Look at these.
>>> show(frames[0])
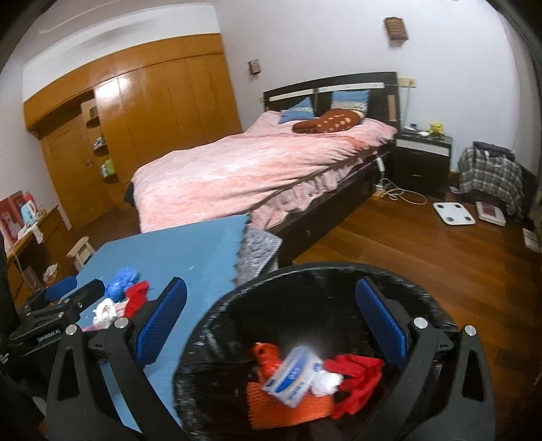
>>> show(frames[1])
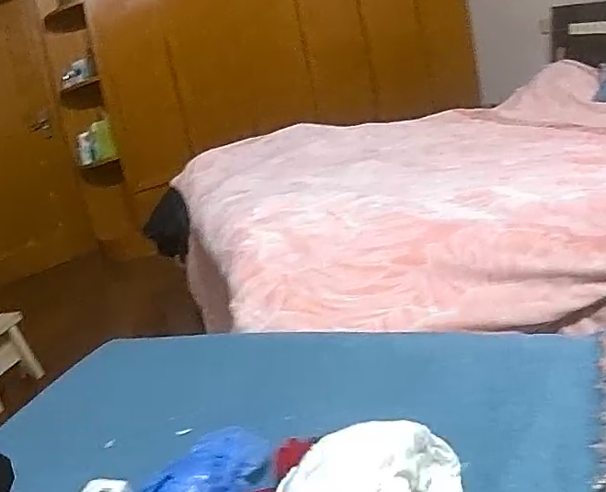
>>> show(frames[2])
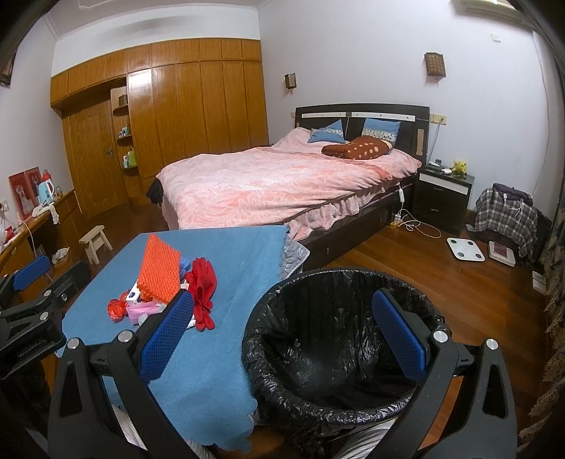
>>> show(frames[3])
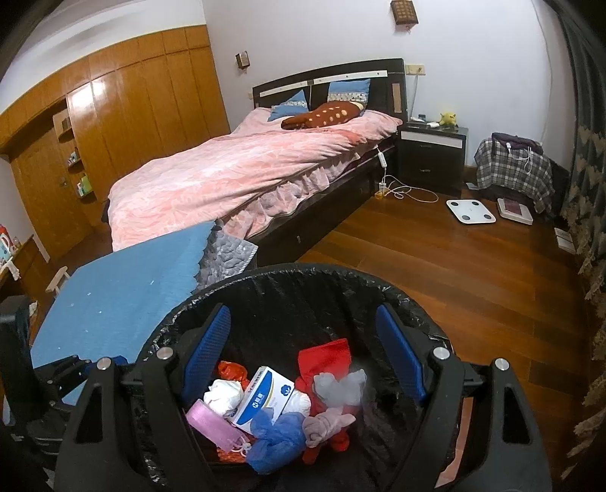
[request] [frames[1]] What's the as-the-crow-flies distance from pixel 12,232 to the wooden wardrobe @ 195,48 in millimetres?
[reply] Between pixel 12,232 and the wooden wardrobe @ 195,48, the distance is 1689mm.
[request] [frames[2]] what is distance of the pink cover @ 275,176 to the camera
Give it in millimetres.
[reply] The z-distance from the camera to the pink cover @ 275,176 is 1145mm.
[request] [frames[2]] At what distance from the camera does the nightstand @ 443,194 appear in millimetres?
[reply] The range from the camera to the nightstand @ 443,194 is 1358mm.
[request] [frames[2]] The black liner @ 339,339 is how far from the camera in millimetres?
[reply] As far as I can tell, the black liner @ 339,339 is 430mm from the camera.
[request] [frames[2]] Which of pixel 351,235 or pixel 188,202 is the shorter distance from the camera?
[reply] Of pixel 188,202 and pixel 351,235, the one nearer the lens is pixel 188,202.
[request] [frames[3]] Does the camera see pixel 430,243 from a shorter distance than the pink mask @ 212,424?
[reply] nope
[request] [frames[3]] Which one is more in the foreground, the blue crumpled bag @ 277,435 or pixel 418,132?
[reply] Of the blue crumpled bag @ 277,435 and pixel 418,132, the one in front from the camera's view is the blue crumpled bag @ 277,435.
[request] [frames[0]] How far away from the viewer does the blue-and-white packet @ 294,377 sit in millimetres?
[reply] Measured from the camera, the blue-and-white packet @ 294,377 is 258mm away.
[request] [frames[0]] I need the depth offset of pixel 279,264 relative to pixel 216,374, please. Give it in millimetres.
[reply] Pixel 279,264 is more remote from the camera than pixel 216,374 by 811mm.
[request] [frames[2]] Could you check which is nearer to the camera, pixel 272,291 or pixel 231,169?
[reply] Weighing pixel 272,291 against pixel 231,169 for camera distance, the nearer is pixel 272,291.
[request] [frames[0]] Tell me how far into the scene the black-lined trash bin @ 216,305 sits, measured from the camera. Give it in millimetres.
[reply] In camera coordinates, the black-lined trash bin @ 216,305 has a depth of 277mm.
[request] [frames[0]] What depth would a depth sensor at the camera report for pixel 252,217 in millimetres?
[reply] Seen from the camera, pixel 252,217 lies at a depth of 840mm.
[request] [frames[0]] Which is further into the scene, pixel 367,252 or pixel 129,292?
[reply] Seen from the camera, of pixel 367,252 and pixel 129,292 the further one is pixel 367,252.
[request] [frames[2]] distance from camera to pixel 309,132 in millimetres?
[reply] Seen from the camera, pixel 309,132 lies at a depth of 2522mm.
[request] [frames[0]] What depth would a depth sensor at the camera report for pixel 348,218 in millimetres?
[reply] The depth of pixel 348,218 is 1311mm.
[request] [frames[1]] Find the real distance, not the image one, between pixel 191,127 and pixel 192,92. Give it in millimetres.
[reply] In the real scene, pixel 191,127 and pixel 192,92 are separated by 203mm, point to point.
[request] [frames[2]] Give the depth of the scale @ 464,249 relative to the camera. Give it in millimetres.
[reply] The range from the camera to the scale @ 464,249 is 1188mm.
